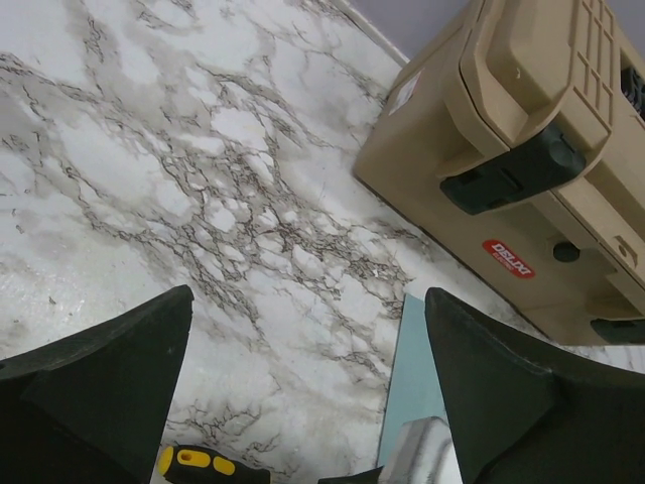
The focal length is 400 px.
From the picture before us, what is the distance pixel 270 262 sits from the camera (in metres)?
0.364

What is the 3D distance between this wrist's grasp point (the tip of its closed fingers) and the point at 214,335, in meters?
0.197

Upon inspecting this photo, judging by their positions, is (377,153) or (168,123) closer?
(168,123)

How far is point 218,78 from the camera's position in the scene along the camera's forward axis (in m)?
0.386

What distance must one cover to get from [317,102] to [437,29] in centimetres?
21.3

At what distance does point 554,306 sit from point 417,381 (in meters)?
0.211

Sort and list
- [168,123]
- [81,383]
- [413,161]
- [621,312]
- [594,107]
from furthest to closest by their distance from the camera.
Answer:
[621,312]
[413,161]
[168,123]
[594,107]
[81,383]

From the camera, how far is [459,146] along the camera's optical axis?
340mm

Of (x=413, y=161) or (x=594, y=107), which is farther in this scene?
(x=413, y=161)

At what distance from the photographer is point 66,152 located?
0.296 metres

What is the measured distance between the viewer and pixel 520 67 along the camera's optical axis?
0.276 m

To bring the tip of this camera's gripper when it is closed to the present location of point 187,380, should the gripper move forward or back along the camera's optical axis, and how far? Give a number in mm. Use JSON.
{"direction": "forward", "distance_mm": 151}

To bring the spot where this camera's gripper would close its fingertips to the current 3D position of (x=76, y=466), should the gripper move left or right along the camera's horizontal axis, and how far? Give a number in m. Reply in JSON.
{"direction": "left", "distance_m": 0.045}

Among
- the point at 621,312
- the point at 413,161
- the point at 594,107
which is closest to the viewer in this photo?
the point at 594,107

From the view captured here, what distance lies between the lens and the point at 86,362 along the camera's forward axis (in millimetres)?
83

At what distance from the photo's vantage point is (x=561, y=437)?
0.064 m

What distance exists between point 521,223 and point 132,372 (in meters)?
0.384

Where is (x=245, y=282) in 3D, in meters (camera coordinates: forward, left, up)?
(0.346, 0.070, -0.031)

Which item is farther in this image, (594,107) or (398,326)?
(398,326)

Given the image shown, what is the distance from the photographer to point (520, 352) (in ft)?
0.277

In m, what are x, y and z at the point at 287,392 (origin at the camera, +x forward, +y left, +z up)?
(0.340, 0.033, -0.126)

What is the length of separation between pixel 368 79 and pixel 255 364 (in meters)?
0.378

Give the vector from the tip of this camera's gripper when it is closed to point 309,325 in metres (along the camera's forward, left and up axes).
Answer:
(0.219, 0.008, -0.054)

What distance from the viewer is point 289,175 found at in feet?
1.316

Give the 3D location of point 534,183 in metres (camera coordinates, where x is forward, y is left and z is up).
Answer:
(0.316, -0.168, 0.051)

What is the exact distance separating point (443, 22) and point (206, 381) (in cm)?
51.1

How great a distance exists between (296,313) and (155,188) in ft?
0.534
